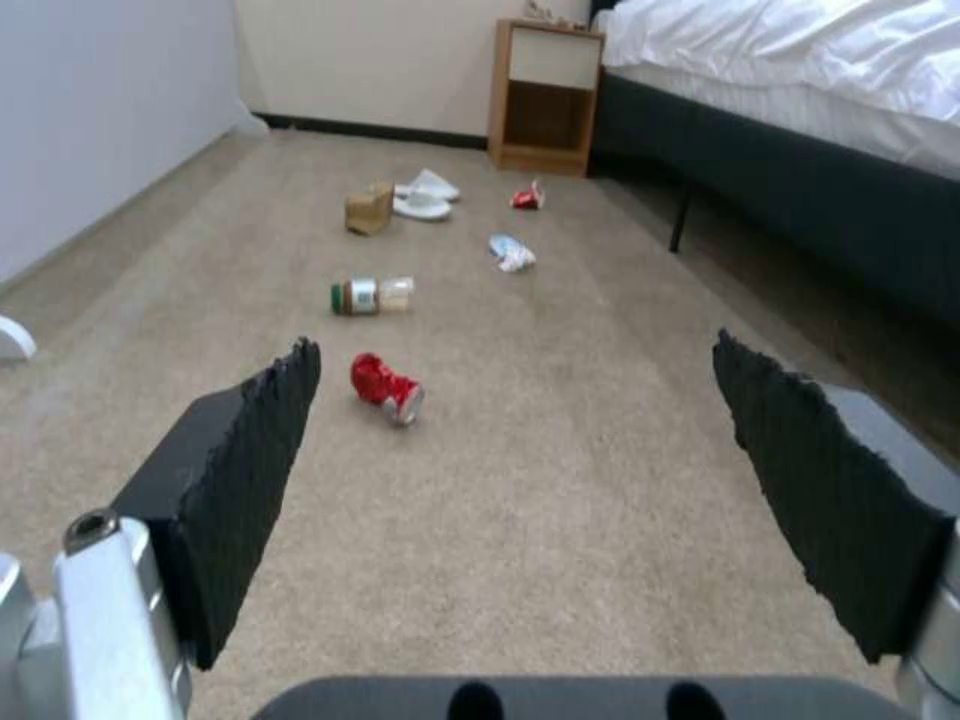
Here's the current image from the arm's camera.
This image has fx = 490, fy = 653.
Input: Planning a pinch grasp on the crushed red can at (395, 393): how wide is it in metres? Answer in a sentence.
Output: The width across the crushed red can at (395, 393) works out to 0.06 m.
Input: distance from camera to the crushed red can at (395, 393) in metres? Answer in a sentence.
Output: The camera's distance to the crushed red can at (395, 393) comes out to 0.72 m.
Input: How long is the crushed red can at (395, 393) in reality in metres? Answer in a sentence.
Output: A ruler laid along the crushed red can at (395, 393) would read about 0.12 m.
